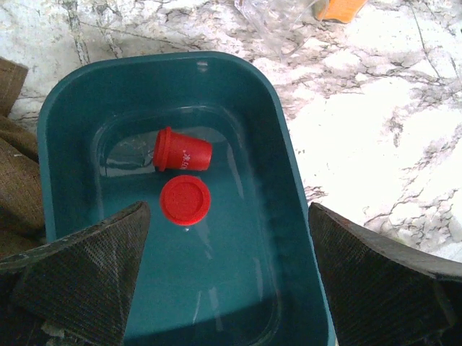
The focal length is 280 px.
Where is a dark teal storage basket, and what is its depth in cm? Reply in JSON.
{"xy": [233, 279], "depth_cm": 23.6}
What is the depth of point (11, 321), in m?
0.061
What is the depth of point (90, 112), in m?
0.219
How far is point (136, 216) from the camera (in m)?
0.129
